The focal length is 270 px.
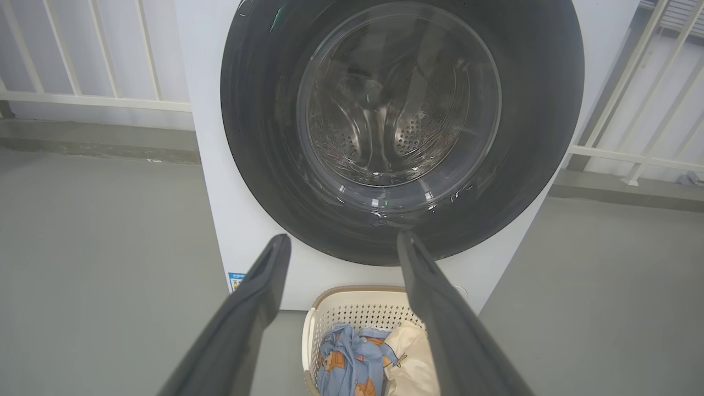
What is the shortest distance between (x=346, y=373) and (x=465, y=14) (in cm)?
55.3

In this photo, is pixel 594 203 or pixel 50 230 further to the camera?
pixel 594 203

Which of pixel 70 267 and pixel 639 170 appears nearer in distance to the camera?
pixel 70 267

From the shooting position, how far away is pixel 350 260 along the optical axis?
48.2 cm

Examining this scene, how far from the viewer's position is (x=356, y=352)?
1.596 ft

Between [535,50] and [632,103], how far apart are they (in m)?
1.26

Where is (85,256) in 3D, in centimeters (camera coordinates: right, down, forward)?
(-68.1, 16.9, 67.7)

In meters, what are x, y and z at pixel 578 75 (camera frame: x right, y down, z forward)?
(0.274, -0.139, 0.315)

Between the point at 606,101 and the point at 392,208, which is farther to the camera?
the point at 606,101

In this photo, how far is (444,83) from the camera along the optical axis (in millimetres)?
395

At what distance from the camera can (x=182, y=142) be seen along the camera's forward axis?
3.915ft

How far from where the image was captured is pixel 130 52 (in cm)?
102.3

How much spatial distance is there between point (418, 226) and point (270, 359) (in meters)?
0.39

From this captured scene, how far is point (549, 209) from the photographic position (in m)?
1.16

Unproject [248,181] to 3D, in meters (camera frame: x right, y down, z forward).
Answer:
(-0.147, -0.014, 0.398)

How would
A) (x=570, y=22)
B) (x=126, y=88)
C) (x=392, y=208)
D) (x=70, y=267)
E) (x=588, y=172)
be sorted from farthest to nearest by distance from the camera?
(x=588, y=172) > (x=126, y=88) > (x=70, y=267) > (x=392, y=208) > (x=570, y=22)

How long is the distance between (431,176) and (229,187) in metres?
0.34

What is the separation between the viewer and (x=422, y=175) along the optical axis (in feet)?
1.56

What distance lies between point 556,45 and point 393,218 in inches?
12.42

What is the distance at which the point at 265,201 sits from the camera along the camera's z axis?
1.367 feet

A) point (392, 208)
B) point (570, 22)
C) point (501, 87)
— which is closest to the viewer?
point (570, 22)

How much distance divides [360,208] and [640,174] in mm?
1561

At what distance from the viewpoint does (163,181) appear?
1.02 metres
